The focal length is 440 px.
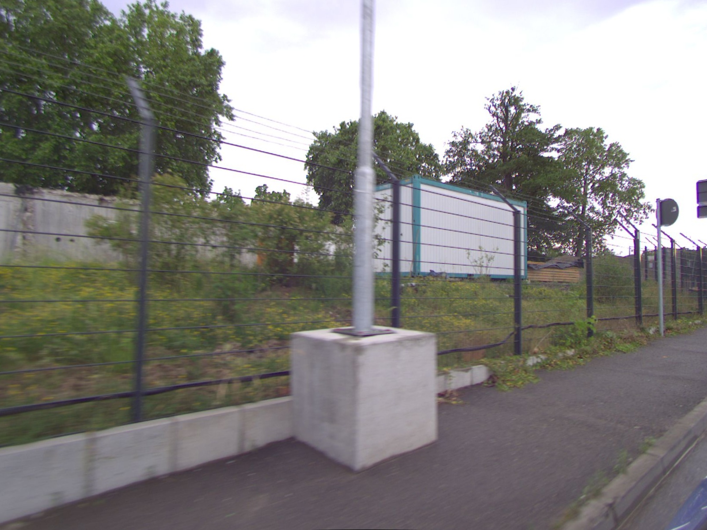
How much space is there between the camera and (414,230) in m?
12.4

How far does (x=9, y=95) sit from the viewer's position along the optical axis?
8.76ft

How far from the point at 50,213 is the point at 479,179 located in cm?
5170

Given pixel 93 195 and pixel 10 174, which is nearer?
pixel 93 195

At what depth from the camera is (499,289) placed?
496 inches

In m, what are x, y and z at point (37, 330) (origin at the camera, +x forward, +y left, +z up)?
(4.28, 3.00, -0.60)

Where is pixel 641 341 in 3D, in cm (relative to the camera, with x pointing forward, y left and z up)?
(815, -547, -140)

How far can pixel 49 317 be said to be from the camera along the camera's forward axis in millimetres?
4377

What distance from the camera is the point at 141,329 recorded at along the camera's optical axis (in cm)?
487

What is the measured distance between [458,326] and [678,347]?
422cm

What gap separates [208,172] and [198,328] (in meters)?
41.6

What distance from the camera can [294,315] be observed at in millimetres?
6591

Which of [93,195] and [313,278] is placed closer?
[313,278]

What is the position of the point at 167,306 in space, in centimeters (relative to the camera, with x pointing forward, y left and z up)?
(605, 252, -54)

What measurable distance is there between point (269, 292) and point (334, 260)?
65.8 inches

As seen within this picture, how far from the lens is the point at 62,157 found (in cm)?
3264

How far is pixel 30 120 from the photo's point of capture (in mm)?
2701

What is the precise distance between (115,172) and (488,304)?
32.9 meters

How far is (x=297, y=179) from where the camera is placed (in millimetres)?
3883

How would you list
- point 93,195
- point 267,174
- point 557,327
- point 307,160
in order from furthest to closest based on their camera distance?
point 93,195 > point 557,327 > point 307,160 > point 267,174

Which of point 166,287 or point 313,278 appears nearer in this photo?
point 166,287

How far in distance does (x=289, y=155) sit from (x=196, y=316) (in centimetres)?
253

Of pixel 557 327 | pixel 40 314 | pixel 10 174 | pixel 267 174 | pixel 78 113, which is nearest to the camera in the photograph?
pixel 78 113
